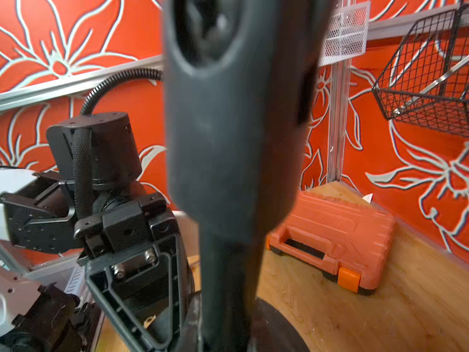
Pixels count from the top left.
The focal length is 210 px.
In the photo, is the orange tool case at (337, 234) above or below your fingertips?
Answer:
In the photo, the orange tool case at (337, 234) is above the fingertips.
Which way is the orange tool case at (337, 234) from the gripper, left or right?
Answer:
Pretty sure it's right.
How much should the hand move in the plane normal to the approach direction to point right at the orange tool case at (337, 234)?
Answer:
The gripper should go 9.2 inches to the right and 7.9 inches down.
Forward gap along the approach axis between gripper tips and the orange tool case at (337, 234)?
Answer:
12.0 inches along the approach axis.
